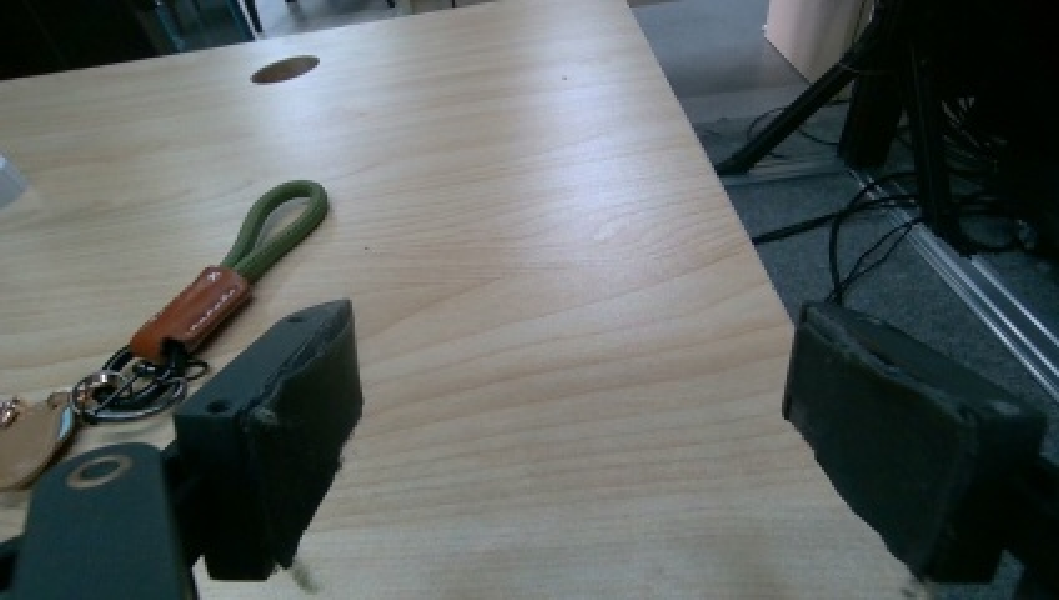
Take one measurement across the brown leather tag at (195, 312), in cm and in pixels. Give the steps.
Physical span: about 4.0 cm
Endpoints: (145, 359), (237, 275)
Span in the image = sqrt((237 - 145)^2 + (359 - 275)^2) = 125 px
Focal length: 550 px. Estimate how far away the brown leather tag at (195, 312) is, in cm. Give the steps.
Distance from the camera = focal length * physical span / span in the image = 550 * 4.0 / 125 = 17.6 cm
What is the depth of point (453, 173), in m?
0.248
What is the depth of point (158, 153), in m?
0.313
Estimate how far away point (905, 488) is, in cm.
6.8
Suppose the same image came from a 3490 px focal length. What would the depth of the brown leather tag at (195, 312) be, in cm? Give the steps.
Distance from the camera = focal length * physical span / span in the image = 3490 * 4.0 / 125 = 111.7 cm
